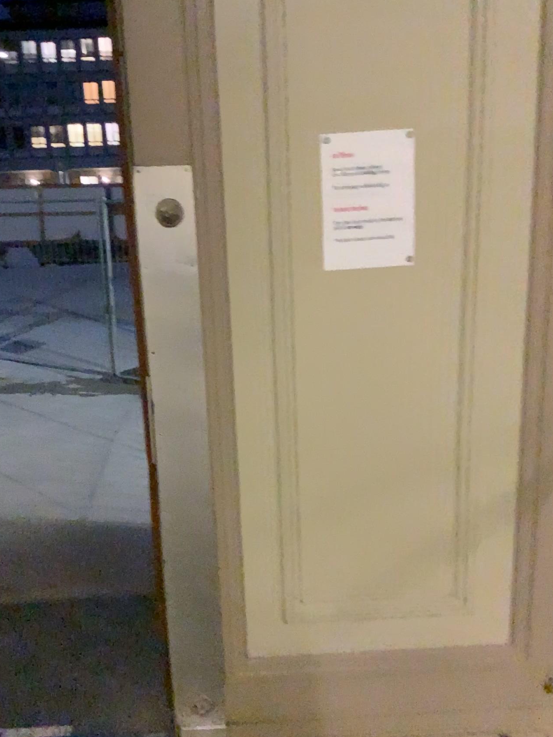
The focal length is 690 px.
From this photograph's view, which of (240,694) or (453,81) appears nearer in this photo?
(453,81)

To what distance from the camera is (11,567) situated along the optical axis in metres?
3.05

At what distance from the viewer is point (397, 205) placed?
5.18 ft

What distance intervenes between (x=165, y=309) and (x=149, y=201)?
243 millimetres

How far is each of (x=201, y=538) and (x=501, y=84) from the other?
1258 mm

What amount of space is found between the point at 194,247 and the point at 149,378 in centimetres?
33

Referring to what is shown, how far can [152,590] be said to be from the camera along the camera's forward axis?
8.97ft

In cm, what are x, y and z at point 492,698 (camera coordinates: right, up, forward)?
(58, -88, 186)

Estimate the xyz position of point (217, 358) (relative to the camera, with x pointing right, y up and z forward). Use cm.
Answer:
(-14, 2, 163)

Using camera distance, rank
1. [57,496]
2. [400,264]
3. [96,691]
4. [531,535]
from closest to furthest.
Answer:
1. [400,264]
2. [531,535]
3. [96,691]
4. [57,496]

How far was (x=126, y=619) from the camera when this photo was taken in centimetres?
258

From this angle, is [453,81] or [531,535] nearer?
[453,81]

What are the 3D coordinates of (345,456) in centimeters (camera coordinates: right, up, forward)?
(17, -22, 171)

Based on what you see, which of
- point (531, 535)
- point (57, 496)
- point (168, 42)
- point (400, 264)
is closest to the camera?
point (168, 42)

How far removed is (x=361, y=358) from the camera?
5.43ft

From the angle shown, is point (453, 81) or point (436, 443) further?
point (436, 443)

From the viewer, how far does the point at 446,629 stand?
182cm

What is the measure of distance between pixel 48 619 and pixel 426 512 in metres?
1.61

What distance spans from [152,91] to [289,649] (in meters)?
1.40

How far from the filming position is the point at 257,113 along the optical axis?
152cm

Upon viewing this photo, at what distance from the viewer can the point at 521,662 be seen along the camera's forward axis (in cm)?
184

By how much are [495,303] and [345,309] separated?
1.15 ft

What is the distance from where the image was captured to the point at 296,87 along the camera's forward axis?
1.51 metres
